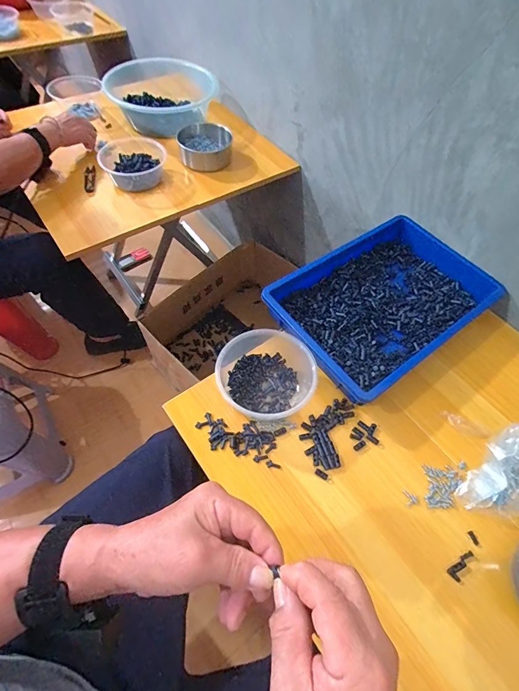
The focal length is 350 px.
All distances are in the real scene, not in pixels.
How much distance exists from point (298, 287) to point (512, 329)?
398 mm

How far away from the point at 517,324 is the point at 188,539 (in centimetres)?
67.0

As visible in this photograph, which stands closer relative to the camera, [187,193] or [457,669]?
[457,669]

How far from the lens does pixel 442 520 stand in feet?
1.515

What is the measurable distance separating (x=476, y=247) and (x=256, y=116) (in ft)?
2.341

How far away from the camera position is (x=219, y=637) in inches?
31.56

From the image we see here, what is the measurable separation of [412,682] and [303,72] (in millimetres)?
1067

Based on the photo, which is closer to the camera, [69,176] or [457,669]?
[457,669]

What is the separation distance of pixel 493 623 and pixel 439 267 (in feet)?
1.851

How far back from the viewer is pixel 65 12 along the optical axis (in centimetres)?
141.3

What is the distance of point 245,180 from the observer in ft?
2.840

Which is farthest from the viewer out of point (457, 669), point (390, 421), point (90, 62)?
point (90, 62)

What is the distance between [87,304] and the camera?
101.8cm

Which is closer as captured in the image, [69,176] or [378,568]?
[378,568]

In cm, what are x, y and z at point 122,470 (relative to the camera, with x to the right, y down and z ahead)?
(-19.4, 17.8, 49.9)

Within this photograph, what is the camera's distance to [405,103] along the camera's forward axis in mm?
622

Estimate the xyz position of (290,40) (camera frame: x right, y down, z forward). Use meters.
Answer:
(0.069, -0.689, 0.793)

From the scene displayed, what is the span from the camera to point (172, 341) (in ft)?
3.822

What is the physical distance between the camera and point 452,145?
59.3 centimetres

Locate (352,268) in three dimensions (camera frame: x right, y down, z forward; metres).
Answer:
(0.181, -0.150, 0.678)

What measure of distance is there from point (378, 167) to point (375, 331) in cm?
37.3

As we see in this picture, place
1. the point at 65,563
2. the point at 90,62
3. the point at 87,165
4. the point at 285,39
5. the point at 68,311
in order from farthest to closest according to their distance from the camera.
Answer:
the point at 90,62
the point at 68,311
the point at 87,165
the point at 285,39
the point at 65,563

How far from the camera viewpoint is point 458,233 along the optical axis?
0.653 m
